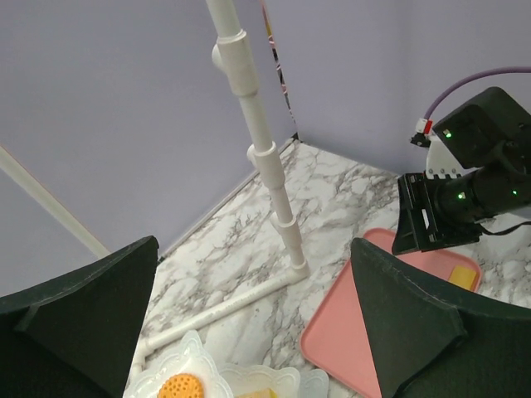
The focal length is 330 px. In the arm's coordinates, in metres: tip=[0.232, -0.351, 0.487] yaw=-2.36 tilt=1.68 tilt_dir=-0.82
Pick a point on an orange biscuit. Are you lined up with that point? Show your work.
Orange biscuit: at (181, 385)
Spot straight below the gripper: below the image
Offset right in the image ≈ -0.133 m
Offset up in the image ≈ 0.011 m
Image right, in the arm's axes = (cos(yaw), sin(yaw)) = (cos(-2.36), sin(-2.36)) = (-0.710, -0.704)
Image up, in the arm's axes = (-sin(yaw), cos(yaw)) = (0.704, -0.710)
Move = offset right × image right + offset up × image up = -0.133 × (-0.710, -0.704) + 0.011 × (0.704, -0.710) = (0.102, 0.086) m
New position = tip + move = (0.232, -0.351) + (0.102, 0.086) = (0.334, -0.265) m
Distance to move = √(0.102² + 0.086²) = 0.133 m
Lined up (within 0.02 m)? 0.133 ≥ 0.02, so no
